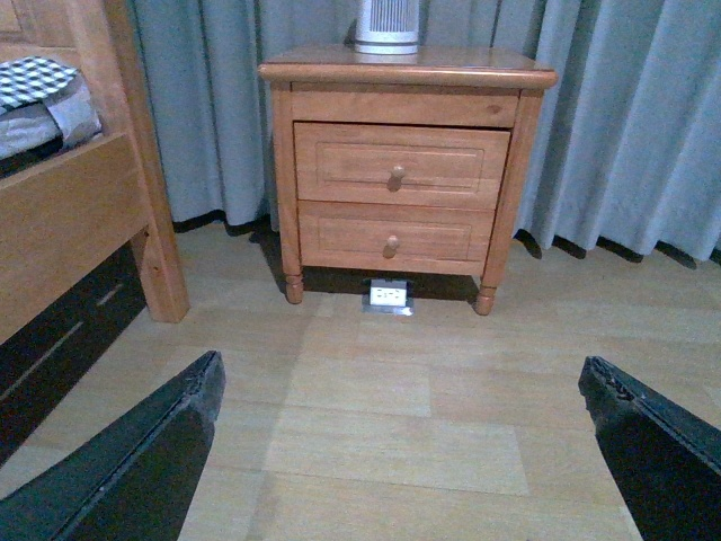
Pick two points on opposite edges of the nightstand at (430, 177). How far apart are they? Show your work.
Actual size: about 43.2 cm
Edge pixels: (276, 168), (523, 183)
Size in the image = sqrt((523 - 276)^2 + (183 - 168)^2) = 247 px
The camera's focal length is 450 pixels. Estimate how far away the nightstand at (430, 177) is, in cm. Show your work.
Depth = focal length * actual size / size in the image = 450 * 43.2 / 247 = 78.7 cm
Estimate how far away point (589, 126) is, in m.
1.01
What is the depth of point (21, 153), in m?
0.58
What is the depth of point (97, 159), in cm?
64.2
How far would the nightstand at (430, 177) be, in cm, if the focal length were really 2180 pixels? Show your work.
Depth = focal length * actual size / size in the image = 2180 * 43.2 / 247 = 381.3 cm
